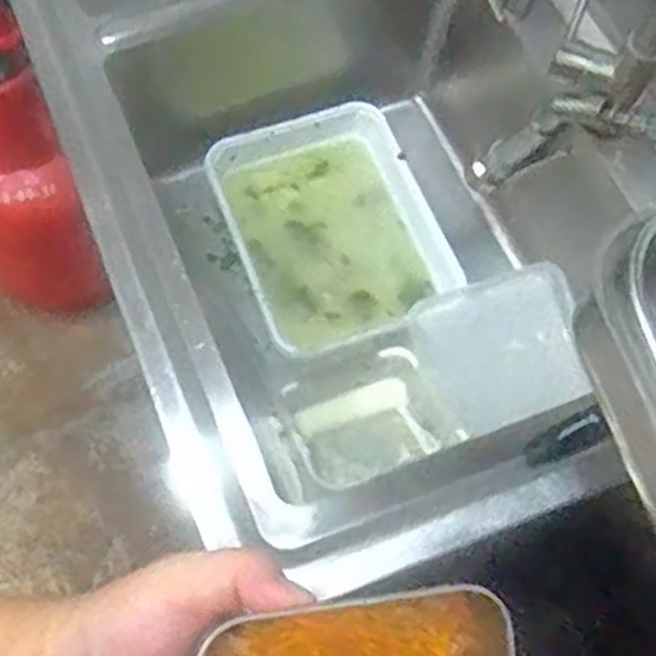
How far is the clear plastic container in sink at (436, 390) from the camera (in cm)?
93.4
